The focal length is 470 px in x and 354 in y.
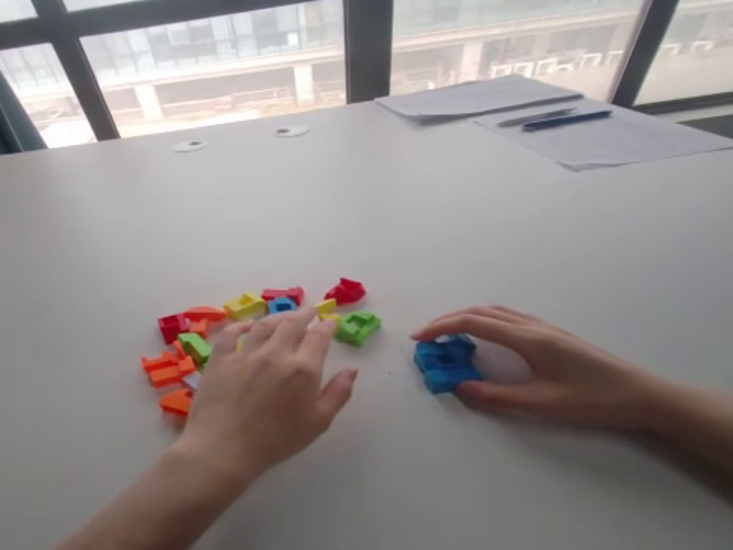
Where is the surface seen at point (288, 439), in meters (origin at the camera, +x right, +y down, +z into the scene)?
(-0.047, 0.126, 0.277)

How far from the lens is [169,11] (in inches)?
41.69

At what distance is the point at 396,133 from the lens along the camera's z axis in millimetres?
822

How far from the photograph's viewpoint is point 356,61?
1295 mm

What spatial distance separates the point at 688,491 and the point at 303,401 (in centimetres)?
21.0

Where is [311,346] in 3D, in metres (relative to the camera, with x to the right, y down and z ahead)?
(-0.038, 0.064, 0.317)

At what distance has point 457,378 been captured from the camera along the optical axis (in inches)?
14.02

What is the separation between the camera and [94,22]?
991 millimetres

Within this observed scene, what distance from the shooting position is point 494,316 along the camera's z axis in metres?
0.355

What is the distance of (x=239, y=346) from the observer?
311mm

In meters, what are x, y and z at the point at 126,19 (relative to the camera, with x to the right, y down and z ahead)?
(-0.596, -0.866, 1.050)

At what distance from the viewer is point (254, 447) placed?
0.852ft

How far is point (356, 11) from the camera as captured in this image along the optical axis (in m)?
1.199
